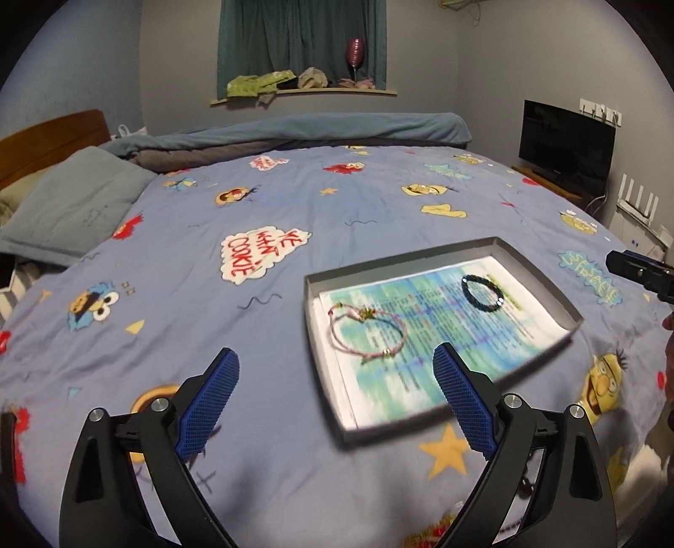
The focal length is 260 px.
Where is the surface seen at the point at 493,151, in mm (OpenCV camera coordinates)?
(1276, -1036, 1651)

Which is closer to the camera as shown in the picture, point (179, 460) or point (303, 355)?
point (179, 460)

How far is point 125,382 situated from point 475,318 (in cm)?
41.4

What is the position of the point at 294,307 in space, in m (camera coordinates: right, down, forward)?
(-0.050, 0.034, 0.303)

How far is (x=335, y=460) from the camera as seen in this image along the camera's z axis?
0.167 m

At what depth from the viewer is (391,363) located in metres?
0.237

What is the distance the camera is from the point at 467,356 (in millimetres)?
231

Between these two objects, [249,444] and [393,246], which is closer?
[249,444]

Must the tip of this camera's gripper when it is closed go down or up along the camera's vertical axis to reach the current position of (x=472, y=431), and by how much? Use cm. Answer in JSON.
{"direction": "down", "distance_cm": 1.7}

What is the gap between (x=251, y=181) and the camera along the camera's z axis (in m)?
0.688

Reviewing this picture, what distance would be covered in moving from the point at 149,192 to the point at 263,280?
0.700 metres

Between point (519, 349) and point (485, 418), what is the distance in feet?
0.739

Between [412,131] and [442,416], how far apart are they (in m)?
1.230

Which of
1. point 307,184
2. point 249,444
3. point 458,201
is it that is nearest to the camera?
point 249,444

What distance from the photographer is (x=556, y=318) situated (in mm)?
239

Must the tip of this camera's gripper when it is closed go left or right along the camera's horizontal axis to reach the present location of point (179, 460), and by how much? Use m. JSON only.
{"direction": "left", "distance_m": 0.041}

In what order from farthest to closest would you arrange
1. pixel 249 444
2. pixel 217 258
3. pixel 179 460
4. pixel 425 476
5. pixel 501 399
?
1. pixel 217 258
2. pixel 249 444
3. pixel 425 476
4. pixel 501 399
5. pixel 179 460

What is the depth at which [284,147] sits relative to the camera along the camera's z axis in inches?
39.91

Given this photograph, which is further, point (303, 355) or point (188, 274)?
point (188, 274)

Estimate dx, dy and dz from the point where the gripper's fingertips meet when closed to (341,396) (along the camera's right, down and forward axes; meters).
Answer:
(0.004, 0.069, 0.083)

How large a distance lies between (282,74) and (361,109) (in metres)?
0.766

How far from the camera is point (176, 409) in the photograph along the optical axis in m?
0.065

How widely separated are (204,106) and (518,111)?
2.463m

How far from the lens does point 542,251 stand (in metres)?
0.371

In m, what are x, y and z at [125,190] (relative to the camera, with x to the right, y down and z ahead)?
(-0.731, -0.303, 0.635)

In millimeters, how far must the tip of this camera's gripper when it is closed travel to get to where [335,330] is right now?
146

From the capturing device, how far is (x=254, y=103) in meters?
1.716
